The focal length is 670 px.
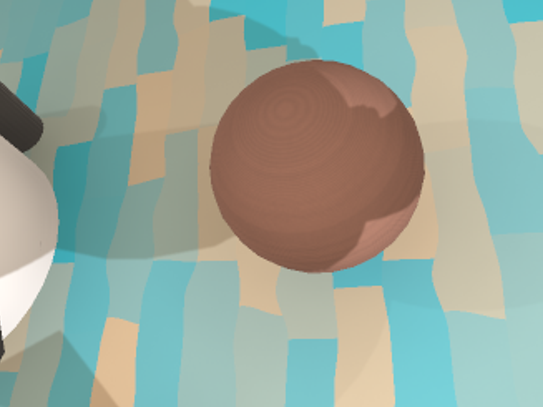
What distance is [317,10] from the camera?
0.24m

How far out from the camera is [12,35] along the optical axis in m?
0.29

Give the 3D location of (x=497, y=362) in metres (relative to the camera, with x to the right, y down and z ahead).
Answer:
(0.056, 0.039, 0.174)

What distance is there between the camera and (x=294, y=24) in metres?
0.24

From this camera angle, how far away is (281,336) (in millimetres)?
193

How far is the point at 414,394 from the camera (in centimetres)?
17.6

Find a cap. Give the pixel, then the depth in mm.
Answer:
[2,110], 238 mm

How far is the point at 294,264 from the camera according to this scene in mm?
170

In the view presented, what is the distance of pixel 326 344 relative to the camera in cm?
18.9

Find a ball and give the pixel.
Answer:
(317,166)

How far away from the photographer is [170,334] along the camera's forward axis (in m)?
0.20
